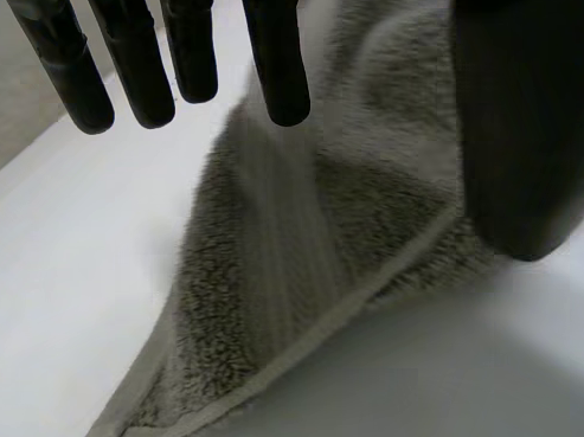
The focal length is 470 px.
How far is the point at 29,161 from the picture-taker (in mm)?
536

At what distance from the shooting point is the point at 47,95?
60.1 centimetres

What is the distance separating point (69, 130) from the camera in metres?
0.529

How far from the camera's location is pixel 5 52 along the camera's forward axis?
560 mm

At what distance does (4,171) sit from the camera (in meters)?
0.578

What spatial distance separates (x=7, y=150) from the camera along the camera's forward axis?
59.7 centimetres

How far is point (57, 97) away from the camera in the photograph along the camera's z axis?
60.8 centimetres

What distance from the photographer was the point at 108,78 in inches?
24.27
